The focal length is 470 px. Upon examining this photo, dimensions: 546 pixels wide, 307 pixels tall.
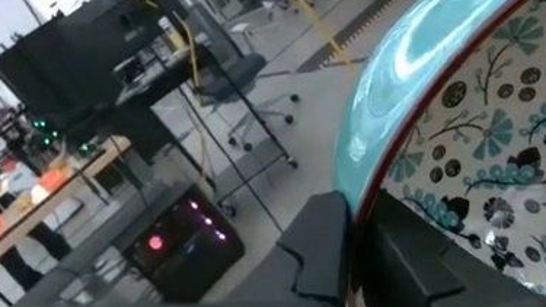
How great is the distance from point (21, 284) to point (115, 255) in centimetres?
66.1

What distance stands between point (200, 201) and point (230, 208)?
0.625 meters

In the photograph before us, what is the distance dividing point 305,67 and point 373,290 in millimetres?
4603

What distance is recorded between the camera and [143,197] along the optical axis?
2.760 meters

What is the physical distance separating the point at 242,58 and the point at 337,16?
2.192m

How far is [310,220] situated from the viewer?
0.086 metres

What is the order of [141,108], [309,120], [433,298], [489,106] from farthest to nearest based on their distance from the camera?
[309,120] > [141,108] > [489,106] > [433,298]

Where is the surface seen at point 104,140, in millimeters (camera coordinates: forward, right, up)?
(2798, -978, 81)

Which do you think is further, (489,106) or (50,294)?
(50,294)

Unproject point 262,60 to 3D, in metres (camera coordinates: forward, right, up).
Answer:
(3.660, -0.076, 0.732)

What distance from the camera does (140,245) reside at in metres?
2.455

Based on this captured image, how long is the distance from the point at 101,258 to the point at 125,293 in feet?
0.749

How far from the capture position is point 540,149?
0.157 metres

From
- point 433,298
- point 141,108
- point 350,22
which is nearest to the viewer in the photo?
point 433,298

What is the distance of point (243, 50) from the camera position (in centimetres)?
378.9

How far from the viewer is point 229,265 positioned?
267.6cm

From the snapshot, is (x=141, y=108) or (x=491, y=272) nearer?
(x=491, y=272)

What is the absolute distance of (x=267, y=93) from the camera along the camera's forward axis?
4677 millimetres

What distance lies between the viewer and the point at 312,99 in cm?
387.6

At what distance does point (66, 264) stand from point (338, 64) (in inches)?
104.71

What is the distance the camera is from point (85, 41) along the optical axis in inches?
110.38

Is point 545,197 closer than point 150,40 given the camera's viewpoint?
Yes

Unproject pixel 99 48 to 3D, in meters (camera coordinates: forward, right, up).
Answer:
(2.834, -1.033, 0.630)
